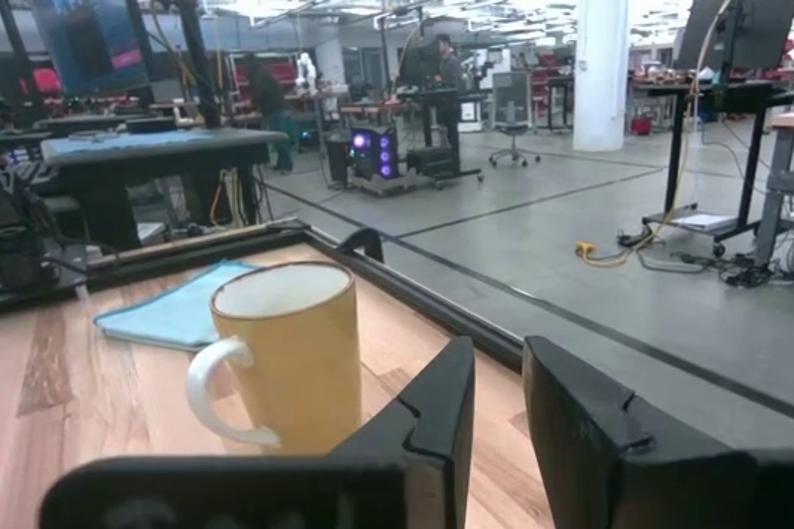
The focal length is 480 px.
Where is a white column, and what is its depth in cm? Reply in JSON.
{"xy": [601, 75], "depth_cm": 504.2}
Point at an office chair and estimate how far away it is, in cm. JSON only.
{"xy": [512, 125], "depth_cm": 504.0}
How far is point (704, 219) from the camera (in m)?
3.16
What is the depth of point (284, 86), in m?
5.13
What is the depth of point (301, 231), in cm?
81.7
